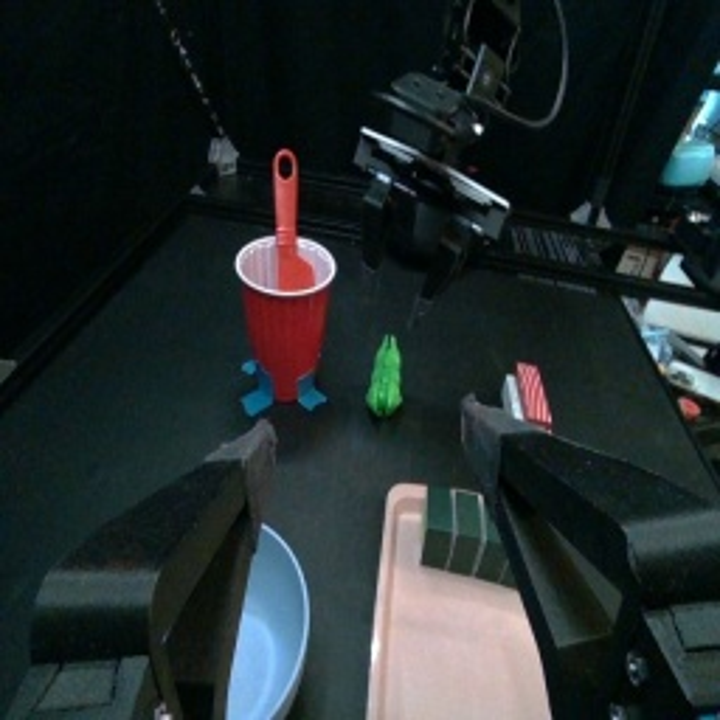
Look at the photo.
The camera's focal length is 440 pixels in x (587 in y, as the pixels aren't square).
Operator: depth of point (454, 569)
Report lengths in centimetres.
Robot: 37.7
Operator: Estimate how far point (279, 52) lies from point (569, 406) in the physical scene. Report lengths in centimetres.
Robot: 77.8
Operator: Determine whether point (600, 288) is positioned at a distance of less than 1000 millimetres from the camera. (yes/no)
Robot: Yes
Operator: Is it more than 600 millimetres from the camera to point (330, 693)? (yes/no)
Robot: No
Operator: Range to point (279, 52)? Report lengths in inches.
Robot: 36.1
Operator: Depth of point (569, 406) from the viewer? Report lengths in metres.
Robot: 0.538
